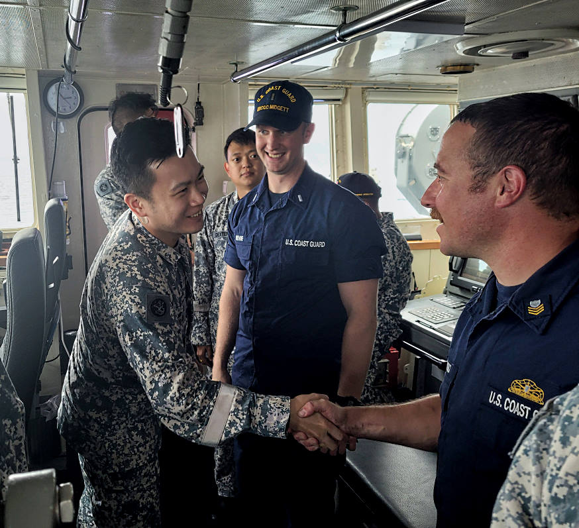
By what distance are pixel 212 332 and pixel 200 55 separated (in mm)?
1733

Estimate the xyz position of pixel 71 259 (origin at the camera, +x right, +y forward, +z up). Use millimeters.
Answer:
(-1720, 4406, 37)

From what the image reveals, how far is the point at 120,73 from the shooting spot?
14.3ft

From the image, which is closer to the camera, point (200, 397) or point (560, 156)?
point (560, 156)

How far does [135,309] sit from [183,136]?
1.80 ft

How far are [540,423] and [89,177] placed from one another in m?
4.43

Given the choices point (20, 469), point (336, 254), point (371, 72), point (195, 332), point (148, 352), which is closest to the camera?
point (20, 469)

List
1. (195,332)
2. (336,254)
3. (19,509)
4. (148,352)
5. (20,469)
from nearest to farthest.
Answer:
1. (19,509)
2. (20,469)
3. (148,352)
4. (336,254)
5. (195,332)

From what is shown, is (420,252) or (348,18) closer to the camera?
(348,18)

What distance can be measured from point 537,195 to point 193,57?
2.93 meters

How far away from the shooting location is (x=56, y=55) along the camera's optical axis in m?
3.65

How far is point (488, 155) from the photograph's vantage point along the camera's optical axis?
123 cm

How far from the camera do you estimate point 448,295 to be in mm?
4086

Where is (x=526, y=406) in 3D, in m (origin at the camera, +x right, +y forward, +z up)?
(0.47, 1.12, -0.29)

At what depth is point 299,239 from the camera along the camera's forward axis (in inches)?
89.9

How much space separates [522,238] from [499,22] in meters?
1.75

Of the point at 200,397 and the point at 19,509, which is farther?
the point at 200,397

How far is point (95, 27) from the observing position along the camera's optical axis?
267cm

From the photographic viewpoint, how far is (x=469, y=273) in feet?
12.9

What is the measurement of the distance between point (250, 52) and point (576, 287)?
2765 millimetres

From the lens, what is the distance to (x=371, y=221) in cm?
228

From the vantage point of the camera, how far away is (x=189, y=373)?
172cm

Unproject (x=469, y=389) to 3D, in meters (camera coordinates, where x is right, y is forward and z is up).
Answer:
(0.40, 1.26, -0.28)
